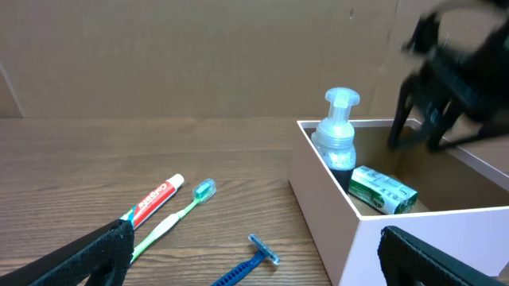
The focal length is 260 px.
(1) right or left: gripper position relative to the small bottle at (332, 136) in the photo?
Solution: left
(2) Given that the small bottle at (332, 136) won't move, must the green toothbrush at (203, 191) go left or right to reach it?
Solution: right
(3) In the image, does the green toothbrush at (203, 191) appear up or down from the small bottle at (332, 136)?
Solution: down
